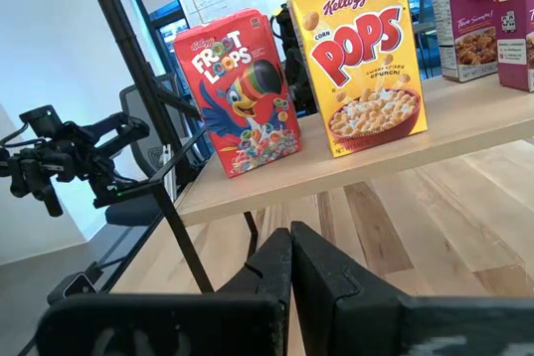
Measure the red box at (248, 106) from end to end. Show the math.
True size: about 12.2 cm
Opposite edges: (214, 21), (271, 161)
Size in pixels = sqrt((271 - 214)^2 + (161 - 21)^2) = 151 px
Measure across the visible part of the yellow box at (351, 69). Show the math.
True size: about 7.3 cm
Opposite edges: (311, 79), (416, 53)
Size in pixels = sqrt((416 - 311)^2 + (79 - 53)^2) = 108 px
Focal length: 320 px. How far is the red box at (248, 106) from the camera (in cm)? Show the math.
Distance = focal length * true size / size in pixels = 320 * 12.2 / 151 = 25.9 cm
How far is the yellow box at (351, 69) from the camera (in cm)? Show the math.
Distance = focal length * true size / size in pixels = 320 * 7.3 / 108 = 21.6 cm
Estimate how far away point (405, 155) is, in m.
0.218
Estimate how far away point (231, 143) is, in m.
0.277
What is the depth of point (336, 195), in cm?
51.5
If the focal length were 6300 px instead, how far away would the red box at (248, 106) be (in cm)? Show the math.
Distance = focal length * true size / size in pixels = 6300 * 12.2 / 151 = 509.0 cm
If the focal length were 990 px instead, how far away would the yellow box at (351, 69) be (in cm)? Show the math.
Distance = focal length * true size / size in pixels = 990 * 7.3 / 108 = 66.9 cm
